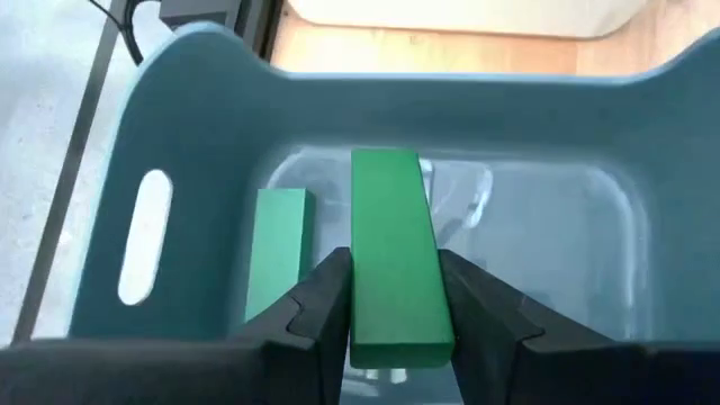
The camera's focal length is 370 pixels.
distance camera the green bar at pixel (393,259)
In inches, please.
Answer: about 3.8 in
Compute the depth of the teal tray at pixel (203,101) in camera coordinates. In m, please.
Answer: about 0.137 m
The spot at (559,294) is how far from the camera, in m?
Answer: about 0.151 m
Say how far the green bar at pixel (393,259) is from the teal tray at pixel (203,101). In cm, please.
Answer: about 9.6 cm
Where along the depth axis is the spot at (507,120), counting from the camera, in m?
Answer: about 0.147 m
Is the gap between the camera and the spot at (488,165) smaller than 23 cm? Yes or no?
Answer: yes
